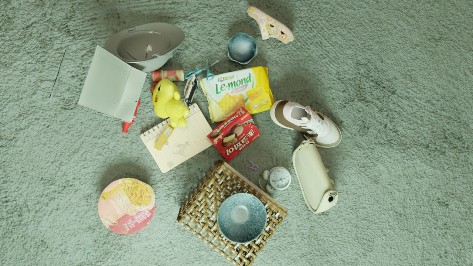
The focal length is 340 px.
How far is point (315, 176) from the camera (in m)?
1.084
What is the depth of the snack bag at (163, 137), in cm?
114.3
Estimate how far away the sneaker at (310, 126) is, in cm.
115.5
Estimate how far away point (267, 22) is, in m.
1.164
